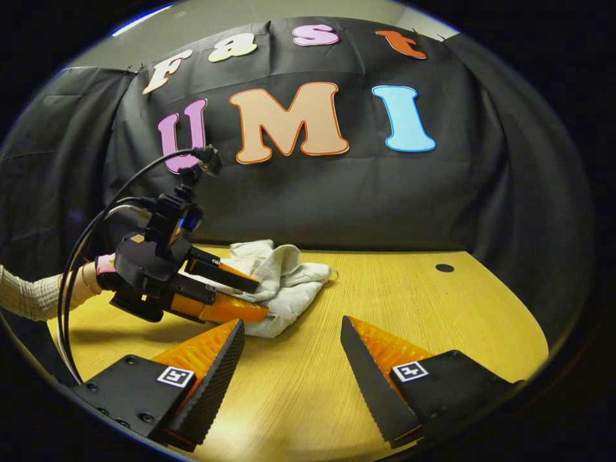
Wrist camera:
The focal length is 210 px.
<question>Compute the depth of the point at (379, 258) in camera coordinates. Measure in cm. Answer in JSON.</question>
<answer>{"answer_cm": 60.7}</answer>
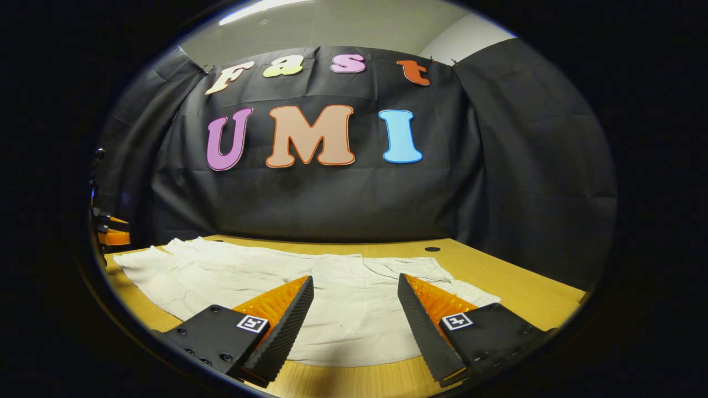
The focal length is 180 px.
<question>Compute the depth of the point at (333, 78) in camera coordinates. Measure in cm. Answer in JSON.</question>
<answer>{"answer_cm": 65.2}</answer>
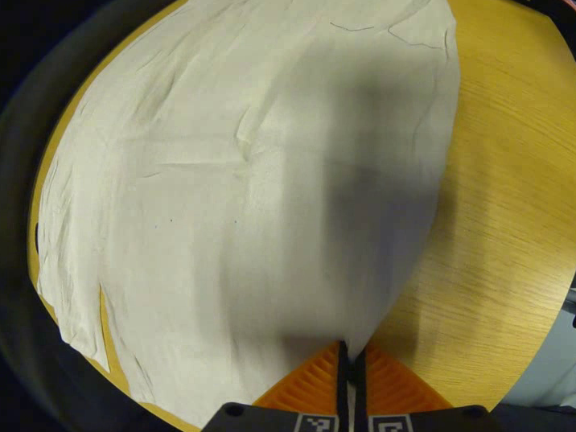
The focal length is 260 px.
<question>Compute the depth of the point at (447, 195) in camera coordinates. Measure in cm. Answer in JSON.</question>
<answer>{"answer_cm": 11.3}</answer>
